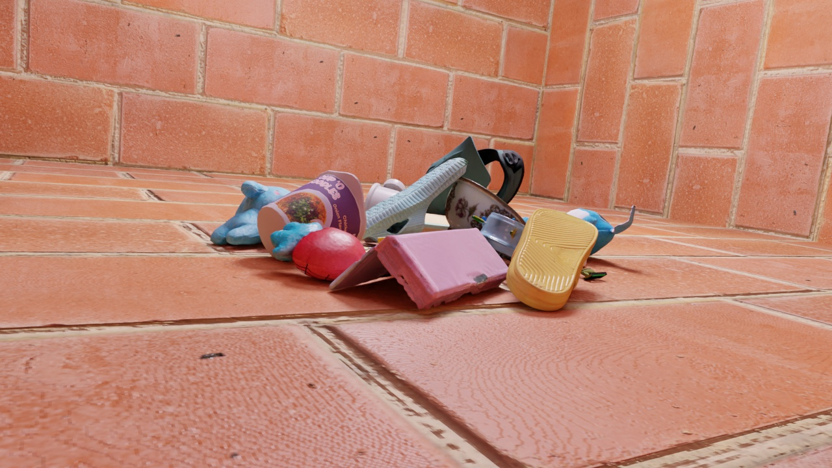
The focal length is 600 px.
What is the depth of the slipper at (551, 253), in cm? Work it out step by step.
Edge pixels: (570, 215), (530, 307)
True span across the view ~ 13.7 cm
Apparent span = sqrt((570 - 530)**2 + (307 - 215)**2) = 100 px
Depth = focal length * true span / apparent span = 600 * 13.7 / 100 = 82.2 cm
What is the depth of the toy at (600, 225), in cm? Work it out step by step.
Edge pixels: (567, 212), (634, 212)
True span across the view ~ 13.1 cm
Apparent span = 634 - 567 = 67 px
Depth = focal length * true span / apparent span = 600 * 13.1 / 67 = 117.3 cm
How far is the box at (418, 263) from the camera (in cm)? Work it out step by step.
Edge pixels: (329, 285), (508, 268)
True span across the view ~ 22.7 cm
Apparent span = sqrt((508 - 329)**2 + (285 - 268)**2) = 180 px
Depth = focal length * true span / apparent span = 600 * 22.7 / 180 = 75.7 cm
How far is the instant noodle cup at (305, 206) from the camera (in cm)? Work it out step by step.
Edge pixels: (257, 220), (363, 200)
True span across the view ~ 15.8 cm
Apparent span = sqrt((363 - 257)**2 + (220 - 200)**2) = 108 px
Depth = focal length * true span / apparent span = 600 * 15.8 / 108 = 87.8 cm
